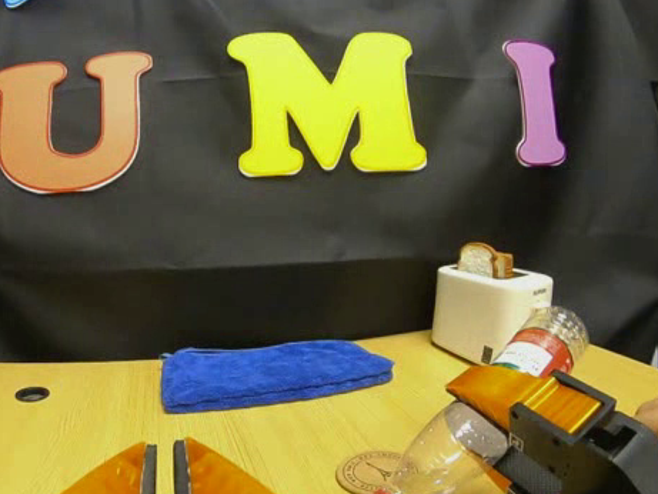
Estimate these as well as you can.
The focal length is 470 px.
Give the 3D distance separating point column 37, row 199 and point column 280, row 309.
0.460 m
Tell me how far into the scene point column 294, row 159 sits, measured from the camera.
0.747 m
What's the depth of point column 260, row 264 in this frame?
0.725 m
